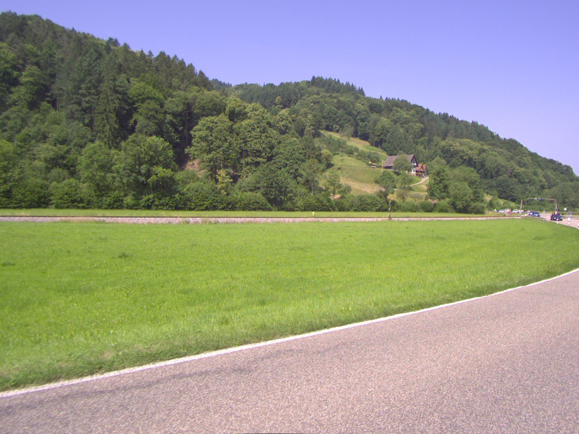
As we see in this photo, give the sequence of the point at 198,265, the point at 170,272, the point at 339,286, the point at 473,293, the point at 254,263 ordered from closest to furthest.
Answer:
1. the point at 473,293
2. the point at 339,286
3. the point at 170,272
4. the point at 198,265
5. the point at 254,263

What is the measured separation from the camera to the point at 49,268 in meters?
16.1

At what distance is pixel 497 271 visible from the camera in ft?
40.7

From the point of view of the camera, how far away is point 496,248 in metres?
28.0

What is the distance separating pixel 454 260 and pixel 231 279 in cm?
1429

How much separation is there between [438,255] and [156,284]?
18457mm

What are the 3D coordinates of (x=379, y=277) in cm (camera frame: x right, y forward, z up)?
(383, 1542, -249)

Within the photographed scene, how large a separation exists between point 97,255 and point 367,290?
50.5 feet

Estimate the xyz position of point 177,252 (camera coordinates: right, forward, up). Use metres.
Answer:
(-6.87, 21.49, -2.11)

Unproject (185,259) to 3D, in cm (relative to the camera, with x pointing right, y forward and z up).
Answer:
(-586, 1978, -231)

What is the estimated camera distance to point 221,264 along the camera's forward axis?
61.5 ft

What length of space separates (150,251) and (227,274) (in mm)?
7632

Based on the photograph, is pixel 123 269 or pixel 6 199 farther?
pixel 6 199

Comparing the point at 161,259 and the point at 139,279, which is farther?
the point at 161,259

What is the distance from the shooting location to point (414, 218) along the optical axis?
246 ft

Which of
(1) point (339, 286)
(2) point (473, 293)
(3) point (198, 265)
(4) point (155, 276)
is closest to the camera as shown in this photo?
(2) point (473, 293)

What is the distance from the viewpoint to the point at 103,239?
1011 inches

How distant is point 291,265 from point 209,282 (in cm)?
592

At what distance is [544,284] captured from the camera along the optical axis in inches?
354

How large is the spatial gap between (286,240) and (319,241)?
9.65 feet

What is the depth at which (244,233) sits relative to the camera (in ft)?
110

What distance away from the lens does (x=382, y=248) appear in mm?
27338

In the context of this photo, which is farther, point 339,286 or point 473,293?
point 339,286
